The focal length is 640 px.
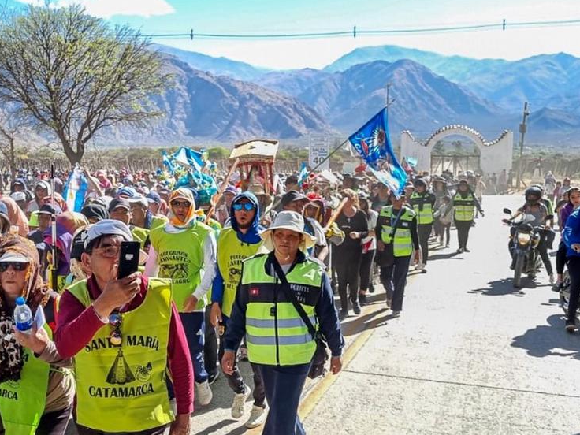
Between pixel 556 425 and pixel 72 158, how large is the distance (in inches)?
863

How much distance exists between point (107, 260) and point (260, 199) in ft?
25.3

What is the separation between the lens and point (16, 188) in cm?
1216

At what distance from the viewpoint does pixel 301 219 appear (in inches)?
166

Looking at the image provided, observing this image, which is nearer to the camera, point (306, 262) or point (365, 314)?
point (306, 262)

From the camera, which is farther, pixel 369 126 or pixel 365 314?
pixel 369 126

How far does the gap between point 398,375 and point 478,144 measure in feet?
137

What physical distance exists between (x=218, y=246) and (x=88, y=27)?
2123 centimetres

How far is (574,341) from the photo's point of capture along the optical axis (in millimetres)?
7967

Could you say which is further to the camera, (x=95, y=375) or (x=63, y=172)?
(x=63, y=172)

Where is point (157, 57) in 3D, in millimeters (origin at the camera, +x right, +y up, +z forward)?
(-5614, 6754, 26726)

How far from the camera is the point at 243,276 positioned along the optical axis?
13.9 ft

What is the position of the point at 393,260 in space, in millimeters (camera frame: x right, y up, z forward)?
(1451, -605, 9227)

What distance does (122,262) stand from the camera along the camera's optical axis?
2.74 m

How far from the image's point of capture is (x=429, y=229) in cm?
1412

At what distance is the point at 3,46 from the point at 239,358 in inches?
800

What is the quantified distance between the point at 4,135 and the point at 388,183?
14335 millimetres

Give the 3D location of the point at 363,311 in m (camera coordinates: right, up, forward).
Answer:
(1.05, -1.35, 9.38)

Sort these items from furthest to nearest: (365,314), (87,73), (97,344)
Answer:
(87,73) > (365,314) > (97,344)

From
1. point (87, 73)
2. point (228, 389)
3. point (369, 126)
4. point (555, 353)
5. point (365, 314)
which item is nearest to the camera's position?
point (228, 389)

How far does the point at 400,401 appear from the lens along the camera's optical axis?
19.0 ft

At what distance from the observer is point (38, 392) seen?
327 centimetres

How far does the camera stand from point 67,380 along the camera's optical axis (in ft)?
11.4
